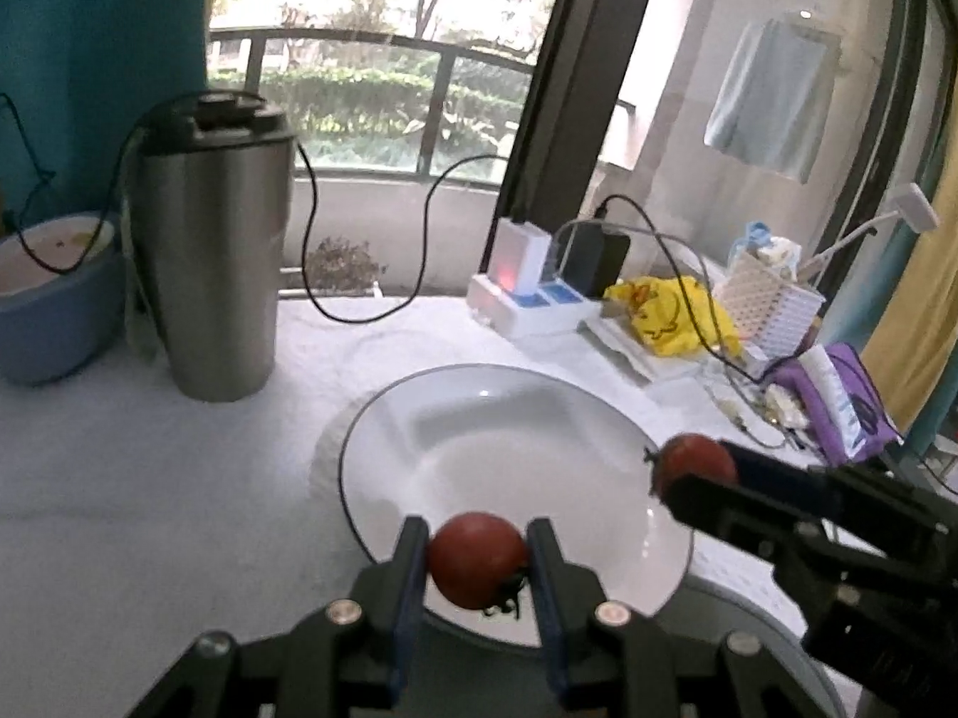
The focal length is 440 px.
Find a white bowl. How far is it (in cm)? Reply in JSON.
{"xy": [514, 443], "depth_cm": 25.4}
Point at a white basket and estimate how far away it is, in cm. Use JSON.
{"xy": [771, 311], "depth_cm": 37.7}
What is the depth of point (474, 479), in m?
0.228
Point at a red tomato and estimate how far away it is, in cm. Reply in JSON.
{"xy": [475, 553], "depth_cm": 10.6}
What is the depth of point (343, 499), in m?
0.169
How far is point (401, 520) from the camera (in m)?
0.195
